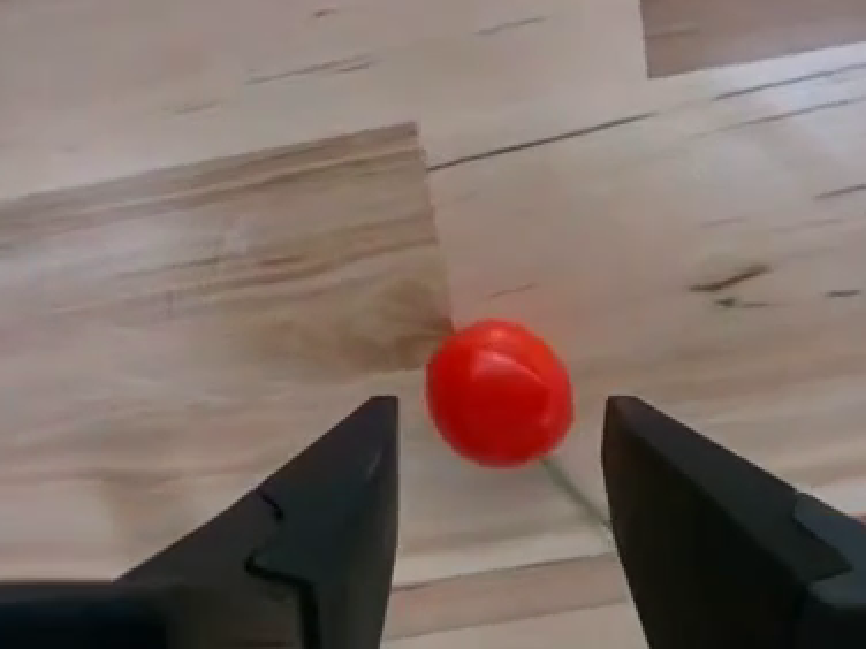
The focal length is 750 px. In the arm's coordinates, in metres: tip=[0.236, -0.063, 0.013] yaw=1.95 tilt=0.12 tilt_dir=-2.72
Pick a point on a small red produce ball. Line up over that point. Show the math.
Small red produce ball: at (500, 403)
Going straight down, the gripper lands at: (508, 397)
Offset right in the image ≈ -0.001 m
Offset up in the image ≈ -0.001 m
Image right, in the arm's axes = (cos(yaw), sin(yaw)) = (cos(1.95), sin(1.95)) = (-0.370, 0.929)
Image up, in the arm's axes = (-sin(yaw), cos(yaw)) = (-0.929, -0.370)
Move = offset right · image right + offset up · image up = -0.001 · (-0.370, 0.929) + (-0.001) · (-0.929, -0.370) = (0.001, -0.001) m
Target = tip + move = (0.236, -0.063) + (0.001, -0.001) = (0.237, -0.064) m
Length of the move = √(0.001² + (-0.001)²) = 0.001 m
Lined up before moving (within 0.02 m)? 0.001 < 0.02, so yes
